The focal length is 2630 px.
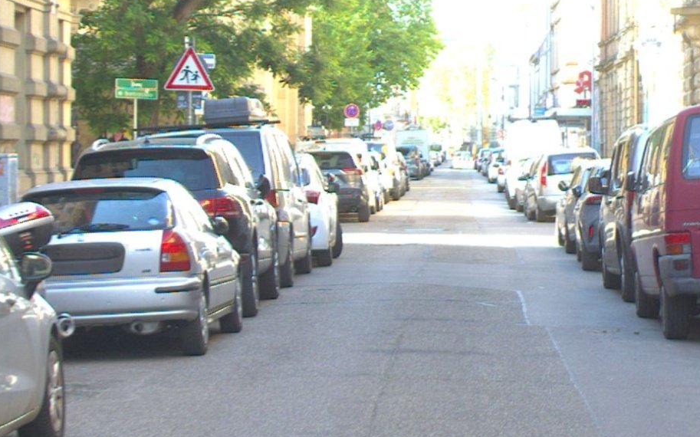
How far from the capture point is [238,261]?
21.0 meters

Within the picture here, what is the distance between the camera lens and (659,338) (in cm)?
2197

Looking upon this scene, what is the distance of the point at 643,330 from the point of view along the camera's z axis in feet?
75.5

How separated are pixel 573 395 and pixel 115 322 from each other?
4255 millimetres

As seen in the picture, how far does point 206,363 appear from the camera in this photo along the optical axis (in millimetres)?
19179

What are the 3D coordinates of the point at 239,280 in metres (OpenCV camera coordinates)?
(-0.87, 0.49, 20.61)

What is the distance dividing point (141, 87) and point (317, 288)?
28.6 metres

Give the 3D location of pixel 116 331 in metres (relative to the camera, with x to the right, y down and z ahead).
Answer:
(-1.75, 0.84, 19.69)

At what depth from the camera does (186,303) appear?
19.5 m

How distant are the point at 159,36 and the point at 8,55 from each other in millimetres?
20107

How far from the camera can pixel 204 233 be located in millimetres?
19706

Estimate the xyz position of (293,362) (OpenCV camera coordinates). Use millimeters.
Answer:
(-410, 1032, 18981)

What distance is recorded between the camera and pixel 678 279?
73.5 ft

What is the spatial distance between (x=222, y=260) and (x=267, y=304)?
4.74m

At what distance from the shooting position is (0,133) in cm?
3327

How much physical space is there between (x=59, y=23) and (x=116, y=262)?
2008 centimetres

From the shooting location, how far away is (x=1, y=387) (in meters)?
11.5
